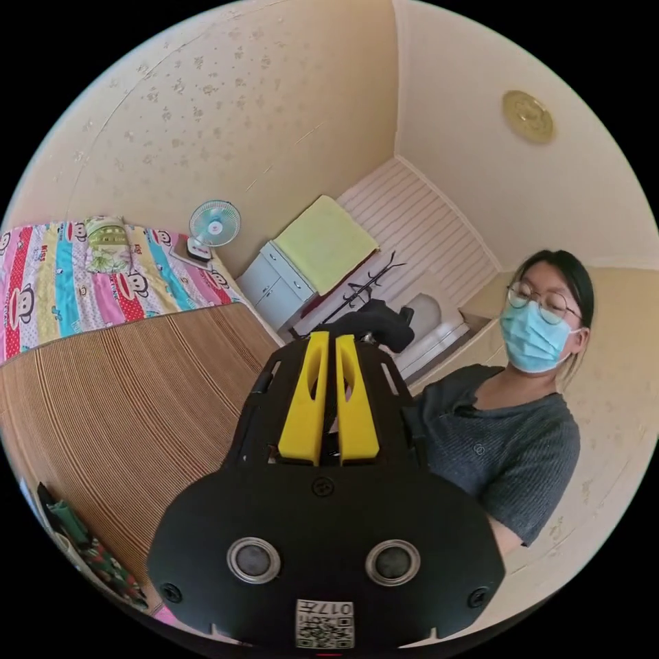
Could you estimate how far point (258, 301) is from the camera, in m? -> 2.67
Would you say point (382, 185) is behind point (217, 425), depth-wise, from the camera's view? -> Yes
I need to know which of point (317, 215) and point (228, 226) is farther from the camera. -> point (317, 215)
